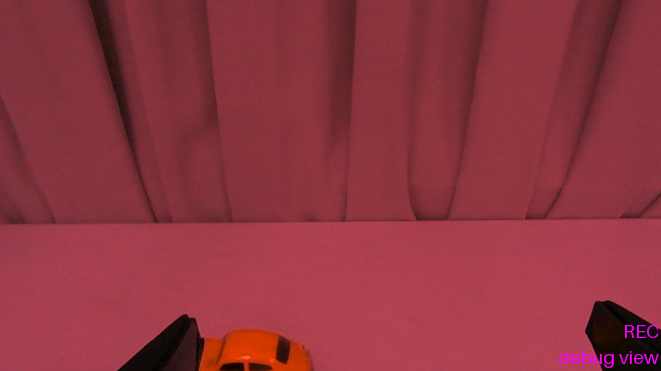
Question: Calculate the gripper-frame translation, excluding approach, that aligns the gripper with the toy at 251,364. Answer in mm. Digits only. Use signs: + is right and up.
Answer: -74, -227

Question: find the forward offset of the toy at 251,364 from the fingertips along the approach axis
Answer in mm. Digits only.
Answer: 193

